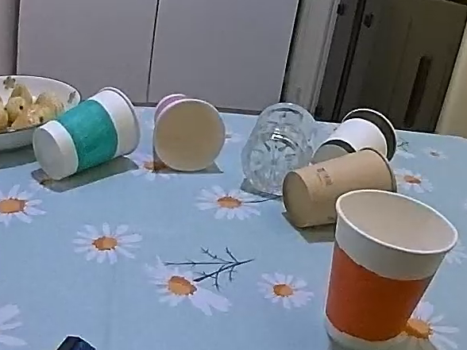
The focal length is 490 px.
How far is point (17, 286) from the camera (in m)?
0.30
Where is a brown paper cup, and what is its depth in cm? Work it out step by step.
Pixel: (310, 192)
Opposite edges: (284, 203), (392, 173)
Span in the image = √((392 - 284)² + (203 - 173)²) = 112 px
True span ≈ 10.4 cm
Distance from the camera = focal length × true span / span in the image = 490 × 10.4 / 112 = 45.5 cm
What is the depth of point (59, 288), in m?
0.31
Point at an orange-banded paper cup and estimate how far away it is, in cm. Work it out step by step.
Pixel: (403, 231)
Opposite edges: (384, 349), (399, 194)
Span in the image = √((399 - 384)² + (349 - 194)²) = 156 px
True span ≈ 10.6 cm
Distance from the camera = focal length × true span / span in the image = 490 × 10.6 / 156 = 33.3 cm
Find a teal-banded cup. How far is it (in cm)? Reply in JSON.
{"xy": [98, 131], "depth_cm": 43.7}
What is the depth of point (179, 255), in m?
0.38
